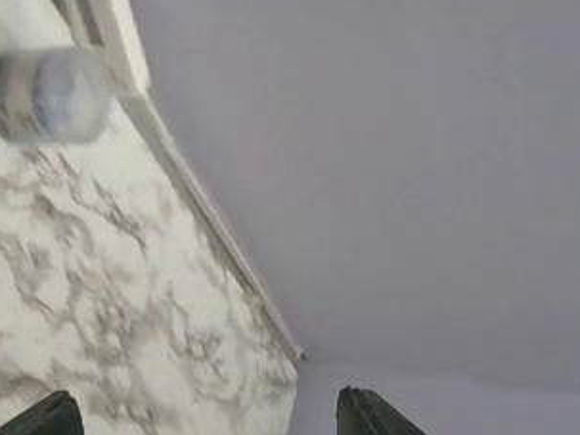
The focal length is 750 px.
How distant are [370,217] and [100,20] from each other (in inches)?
13.59

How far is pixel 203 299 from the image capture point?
0.777m

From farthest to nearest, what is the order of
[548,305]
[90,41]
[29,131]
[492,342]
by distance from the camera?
[492,342] → [548,305] → [90,41] → [29,131]

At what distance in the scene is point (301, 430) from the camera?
1.107 m

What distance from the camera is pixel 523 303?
86.0cm

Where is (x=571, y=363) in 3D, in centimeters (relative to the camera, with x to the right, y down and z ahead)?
(36.2, 18.8, 97.1)

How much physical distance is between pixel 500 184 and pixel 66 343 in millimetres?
395

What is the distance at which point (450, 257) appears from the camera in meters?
0.808

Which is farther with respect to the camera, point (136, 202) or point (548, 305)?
point (548, 305)

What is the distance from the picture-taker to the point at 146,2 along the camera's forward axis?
574 millimetres

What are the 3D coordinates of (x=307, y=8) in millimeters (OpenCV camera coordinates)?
(11, -145, 548)

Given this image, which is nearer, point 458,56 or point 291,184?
point 458,56

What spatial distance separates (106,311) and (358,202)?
0.913 feet

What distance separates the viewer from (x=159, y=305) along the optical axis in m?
0.688

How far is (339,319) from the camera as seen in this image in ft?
3.314

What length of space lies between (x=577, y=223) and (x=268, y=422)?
1.602 ft

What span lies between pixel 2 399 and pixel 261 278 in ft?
1.612

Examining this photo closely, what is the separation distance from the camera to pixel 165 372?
0.700 metres

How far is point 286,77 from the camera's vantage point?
0.615 meters

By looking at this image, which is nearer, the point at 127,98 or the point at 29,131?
the point at 29,131

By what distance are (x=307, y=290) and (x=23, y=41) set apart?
538 millimetres

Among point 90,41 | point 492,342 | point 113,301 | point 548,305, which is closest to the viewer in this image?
point 90,41

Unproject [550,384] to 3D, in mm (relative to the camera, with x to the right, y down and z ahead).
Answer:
(360, 231, 1039)
